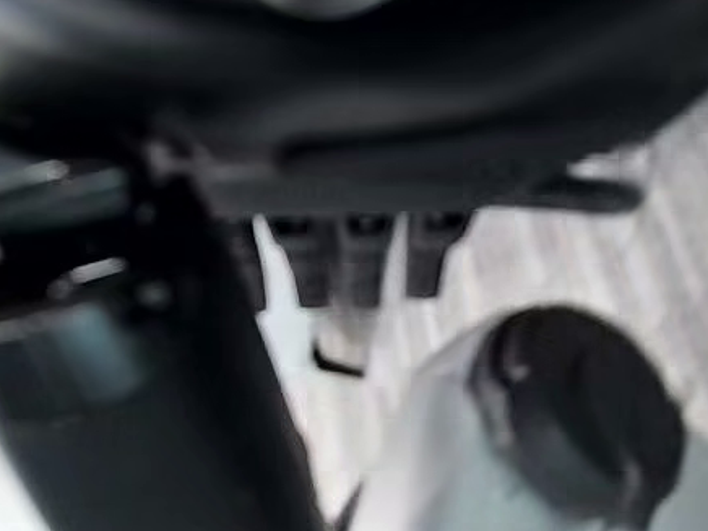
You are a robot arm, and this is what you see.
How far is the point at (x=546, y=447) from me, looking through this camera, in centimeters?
From the viewpoint of this photo, the point at (x=546, y=447) is 15.3 cm away.

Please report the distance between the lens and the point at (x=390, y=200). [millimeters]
Looking through the camera, the point at (x=390, y=200) is about 70 mm away.

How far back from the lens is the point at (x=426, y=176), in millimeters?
From the viewpoint of this photo, the point at (x=426, y=176) is 65 mm away.

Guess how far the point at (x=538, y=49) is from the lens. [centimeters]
Along the camera's viewing axis, the point at (x=538, y=49) is 4.8 cm out.

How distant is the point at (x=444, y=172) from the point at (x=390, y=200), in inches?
The real-world distance between the point at (x=390, y=200) and the point at (x=444, y=172) is approximately 0.4 in.

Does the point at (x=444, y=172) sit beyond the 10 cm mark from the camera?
no

